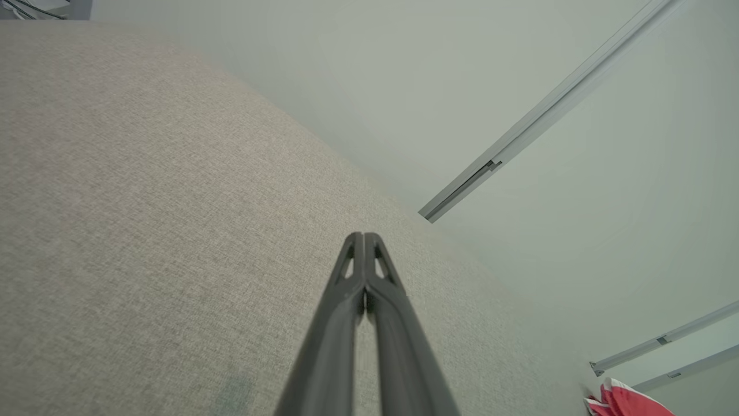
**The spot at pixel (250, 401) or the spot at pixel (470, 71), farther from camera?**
The spot at pixel (470, 71).

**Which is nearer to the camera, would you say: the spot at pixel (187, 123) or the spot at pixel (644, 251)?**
The closer one is the spot at pixel (187, 123).

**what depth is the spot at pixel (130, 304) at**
It's roughly 14.4cm from the lens.

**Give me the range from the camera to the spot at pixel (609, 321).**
It's 93.2cm away.

